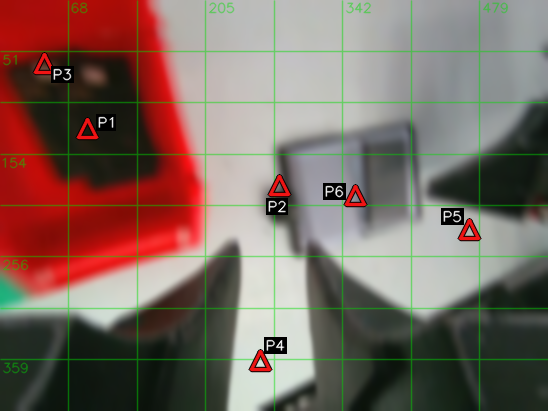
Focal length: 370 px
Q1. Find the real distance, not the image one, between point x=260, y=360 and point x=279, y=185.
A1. 170 mm.

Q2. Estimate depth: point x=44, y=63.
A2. 254 mm.

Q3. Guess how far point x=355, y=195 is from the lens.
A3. 361 mm.

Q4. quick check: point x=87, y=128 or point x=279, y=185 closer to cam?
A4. Point x=87, y=128.

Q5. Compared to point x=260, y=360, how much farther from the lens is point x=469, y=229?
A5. 90 mm.

